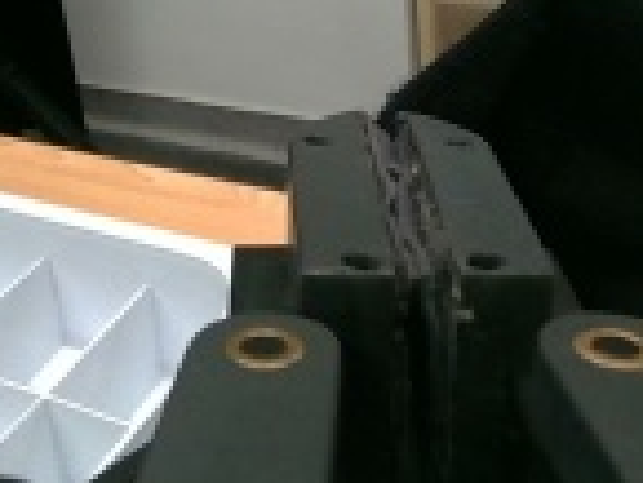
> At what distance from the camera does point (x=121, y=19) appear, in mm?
~1815 mm.
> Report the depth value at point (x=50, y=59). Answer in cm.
~165.3 cm.
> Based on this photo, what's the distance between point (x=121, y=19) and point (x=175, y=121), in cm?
~25.0 cm.
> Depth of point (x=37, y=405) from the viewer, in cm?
~38.9 cm.
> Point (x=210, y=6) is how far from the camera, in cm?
~171.2 cm.
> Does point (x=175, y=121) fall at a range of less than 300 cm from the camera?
Yep.
